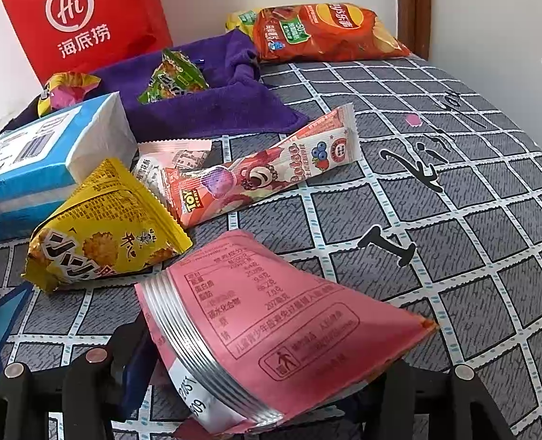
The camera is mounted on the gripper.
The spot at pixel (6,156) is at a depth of 0.142 m.
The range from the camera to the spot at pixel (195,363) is 0.066 m.
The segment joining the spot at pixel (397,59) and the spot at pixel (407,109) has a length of 0.157 m.
